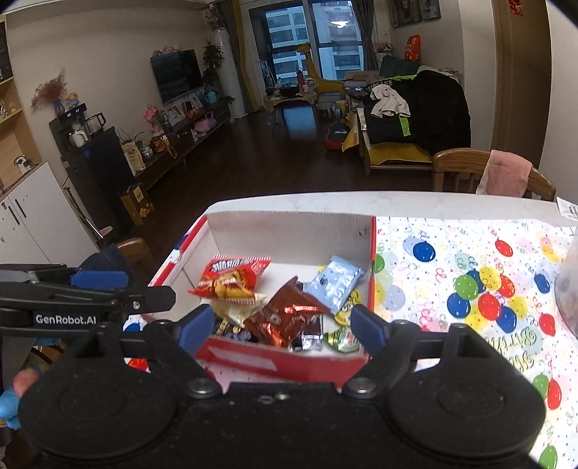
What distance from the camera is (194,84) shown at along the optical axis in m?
3.45

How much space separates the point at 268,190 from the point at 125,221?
131.9cm

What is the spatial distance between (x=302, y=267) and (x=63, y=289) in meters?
0.38

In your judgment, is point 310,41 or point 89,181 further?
point 310,41

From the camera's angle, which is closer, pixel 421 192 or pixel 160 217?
pixel 421 192

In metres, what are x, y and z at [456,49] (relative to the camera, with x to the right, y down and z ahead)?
(1.310, -1.489, 1.307)

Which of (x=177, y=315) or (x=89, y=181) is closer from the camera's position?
(x=177, y=315)

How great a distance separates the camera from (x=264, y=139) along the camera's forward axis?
3207 mm

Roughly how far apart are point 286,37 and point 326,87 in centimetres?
130.0

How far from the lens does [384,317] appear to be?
0.36 m

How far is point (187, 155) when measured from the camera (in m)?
3.31

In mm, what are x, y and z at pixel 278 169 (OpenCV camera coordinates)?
(-46, -710, 2452)

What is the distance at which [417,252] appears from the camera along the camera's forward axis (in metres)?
0.43

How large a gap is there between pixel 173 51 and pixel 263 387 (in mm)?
4250

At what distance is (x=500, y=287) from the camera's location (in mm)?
334

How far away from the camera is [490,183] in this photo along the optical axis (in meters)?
0.65

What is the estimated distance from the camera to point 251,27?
3.59m

